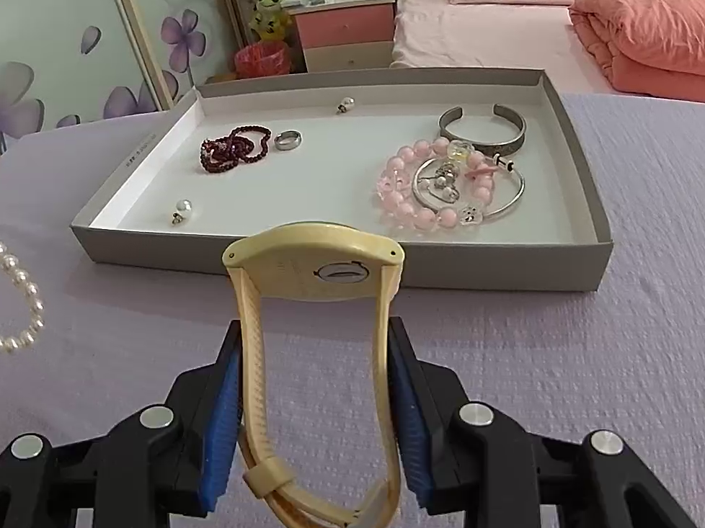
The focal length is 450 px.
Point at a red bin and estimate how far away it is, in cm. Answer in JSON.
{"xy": [262, 61], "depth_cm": 188.0}
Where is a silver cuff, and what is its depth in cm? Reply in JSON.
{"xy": [484, 131], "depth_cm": 31.6}
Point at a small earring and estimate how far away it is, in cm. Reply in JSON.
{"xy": [345, 104], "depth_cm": 37.6}
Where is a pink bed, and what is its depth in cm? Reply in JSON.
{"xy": [499, 34], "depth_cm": 123.1}
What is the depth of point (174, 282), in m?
0.264
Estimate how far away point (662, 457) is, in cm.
12.5
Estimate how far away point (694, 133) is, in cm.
27.4
